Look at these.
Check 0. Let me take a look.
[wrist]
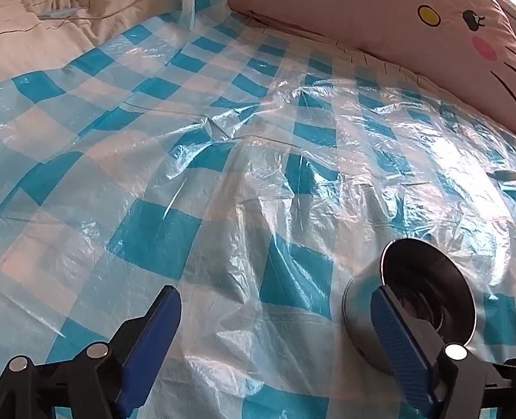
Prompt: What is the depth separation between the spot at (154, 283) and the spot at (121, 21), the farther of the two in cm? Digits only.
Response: 22.6

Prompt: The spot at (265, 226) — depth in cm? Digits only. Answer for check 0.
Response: 22.8

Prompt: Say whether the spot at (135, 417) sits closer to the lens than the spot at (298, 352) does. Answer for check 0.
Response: Yep

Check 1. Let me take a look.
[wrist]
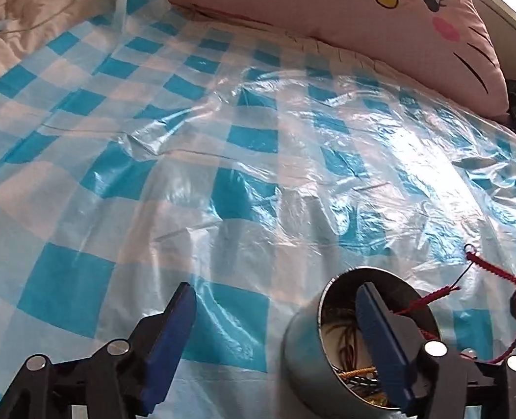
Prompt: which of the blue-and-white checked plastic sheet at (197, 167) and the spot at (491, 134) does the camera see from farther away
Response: spot at (491, 134)

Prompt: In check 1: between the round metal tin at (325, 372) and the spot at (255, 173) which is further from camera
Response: spot at (255, 173)

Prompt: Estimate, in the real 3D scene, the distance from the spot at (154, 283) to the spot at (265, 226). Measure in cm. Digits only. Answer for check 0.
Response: 9.2

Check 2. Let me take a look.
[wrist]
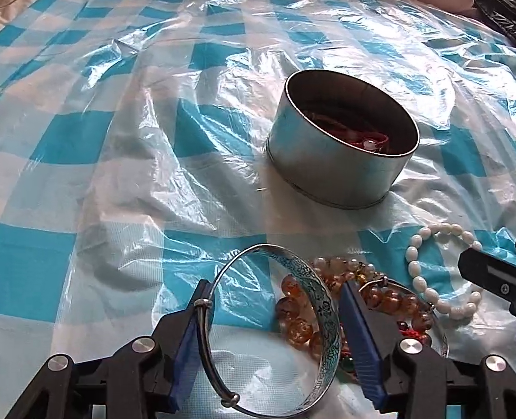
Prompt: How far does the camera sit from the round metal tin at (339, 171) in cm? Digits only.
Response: 17.0

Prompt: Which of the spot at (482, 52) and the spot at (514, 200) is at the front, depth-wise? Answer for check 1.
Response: spot at (514, 200)

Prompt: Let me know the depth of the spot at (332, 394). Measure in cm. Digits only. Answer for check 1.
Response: 13.8

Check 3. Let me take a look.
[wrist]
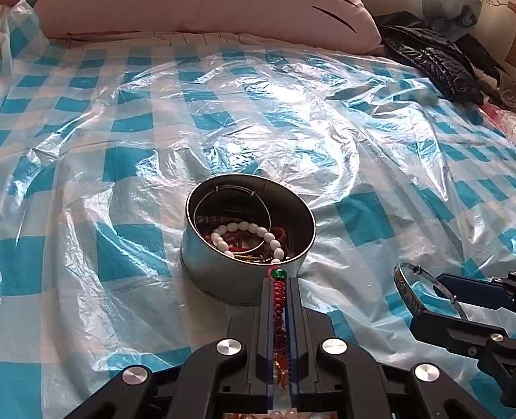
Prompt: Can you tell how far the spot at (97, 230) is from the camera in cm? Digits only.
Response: 21.6

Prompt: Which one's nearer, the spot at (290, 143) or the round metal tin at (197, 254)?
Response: round metal tin at (197, 254)

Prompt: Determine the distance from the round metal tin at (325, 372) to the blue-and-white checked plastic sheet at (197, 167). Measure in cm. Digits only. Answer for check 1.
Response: 19.4

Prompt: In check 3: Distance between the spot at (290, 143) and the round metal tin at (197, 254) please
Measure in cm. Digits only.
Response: 22.8

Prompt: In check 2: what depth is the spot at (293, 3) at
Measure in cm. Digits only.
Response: 48.7

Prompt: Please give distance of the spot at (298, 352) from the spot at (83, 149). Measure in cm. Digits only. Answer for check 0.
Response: 22.3

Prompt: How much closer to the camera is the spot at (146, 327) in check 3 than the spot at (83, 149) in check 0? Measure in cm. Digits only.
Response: 3.9

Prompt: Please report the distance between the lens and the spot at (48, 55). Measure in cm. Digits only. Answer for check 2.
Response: 24.8

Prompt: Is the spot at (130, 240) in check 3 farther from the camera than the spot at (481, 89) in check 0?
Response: Nope

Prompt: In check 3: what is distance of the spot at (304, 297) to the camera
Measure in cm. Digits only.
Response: 22.7

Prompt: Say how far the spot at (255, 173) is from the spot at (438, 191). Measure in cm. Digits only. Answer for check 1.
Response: 25.5

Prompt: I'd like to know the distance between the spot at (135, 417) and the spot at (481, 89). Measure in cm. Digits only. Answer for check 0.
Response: 98.0

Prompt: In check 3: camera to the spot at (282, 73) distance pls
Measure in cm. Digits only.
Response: 63.7

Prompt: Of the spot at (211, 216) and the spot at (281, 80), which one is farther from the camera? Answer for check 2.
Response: spot at (281, 80)

